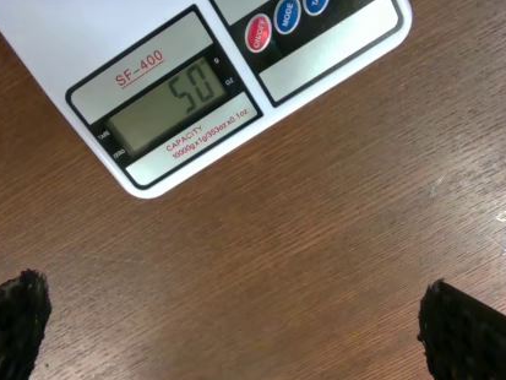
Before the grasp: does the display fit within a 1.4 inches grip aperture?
Yes
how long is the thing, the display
Approximately 2.0 inches
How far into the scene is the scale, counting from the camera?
Approximately 6.6 inches
